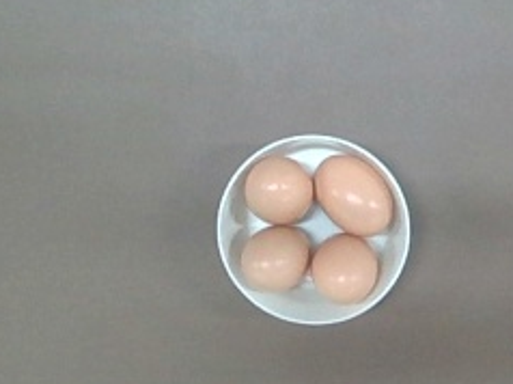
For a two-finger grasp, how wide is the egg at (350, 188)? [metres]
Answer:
approx. 0.039 m
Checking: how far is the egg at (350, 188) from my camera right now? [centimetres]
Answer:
approx. 51.2 cm
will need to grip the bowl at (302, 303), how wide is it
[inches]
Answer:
approx. 4.7 in
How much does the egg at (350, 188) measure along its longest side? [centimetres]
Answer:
approx. 5.6 cm
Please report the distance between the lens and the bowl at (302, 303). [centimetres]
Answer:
approx. 53.0 cm
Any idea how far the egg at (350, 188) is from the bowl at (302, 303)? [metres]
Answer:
approx. 0.081 m
